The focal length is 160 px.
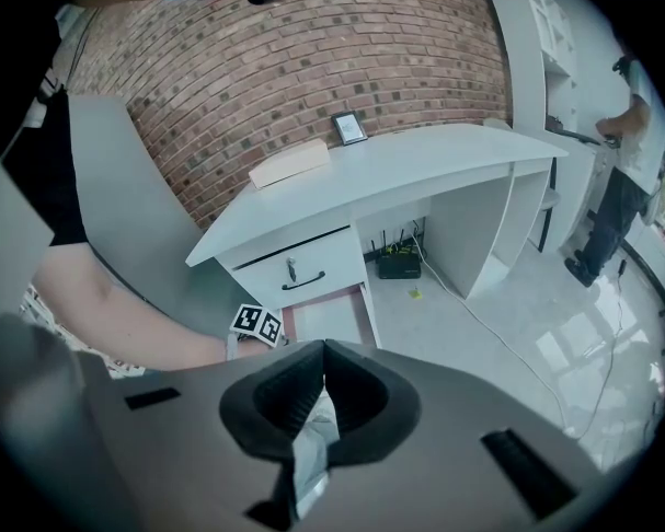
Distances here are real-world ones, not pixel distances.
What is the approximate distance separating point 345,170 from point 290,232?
7.51 inches

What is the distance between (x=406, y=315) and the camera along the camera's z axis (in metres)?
0.816

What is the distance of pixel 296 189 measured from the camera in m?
0.340

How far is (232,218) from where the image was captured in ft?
1.142

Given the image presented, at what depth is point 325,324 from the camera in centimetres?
59.6

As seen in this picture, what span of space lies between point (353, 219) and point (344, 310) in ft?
1.239

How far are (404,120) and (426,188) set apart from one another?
2.132 feet

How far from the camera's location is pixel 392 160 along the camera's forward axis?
1.061 ft

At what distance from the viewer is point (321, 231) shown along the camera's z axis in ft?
1.122

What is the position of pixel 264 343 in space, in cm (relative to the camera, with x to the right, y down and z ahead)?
(-13.8, 15.9, 30.9)

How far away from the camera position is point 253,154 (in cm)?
61.8

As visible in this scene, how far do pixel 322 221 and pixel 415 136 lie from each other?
1.773ft

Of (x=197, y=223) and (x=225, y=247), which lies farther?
(x=197, y=223)

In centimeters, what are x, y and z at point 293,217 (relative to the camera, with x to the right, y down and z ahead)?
(-6.2, -7.7, 25.2)

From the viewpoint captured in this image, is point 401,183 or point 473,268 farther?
point 473,268

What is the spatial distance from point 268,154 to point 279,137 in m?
0.093

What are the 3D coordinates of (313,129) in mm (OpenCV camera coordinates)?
(-77, -600, 603)

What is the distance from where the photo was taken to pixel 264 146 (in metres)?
0.604

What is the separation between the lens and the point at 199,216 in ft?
2.401

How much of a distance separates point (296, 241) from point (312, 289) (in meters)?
0.151

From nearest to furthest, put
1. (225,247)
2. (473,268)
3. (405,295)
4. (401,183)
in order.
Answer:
(401,183), (225,247), (473,268), (405,295)

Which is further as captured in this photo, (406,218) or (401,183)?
(406,218)

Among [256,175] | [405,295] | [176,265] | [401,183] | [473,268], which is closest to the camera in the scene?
[401,183]
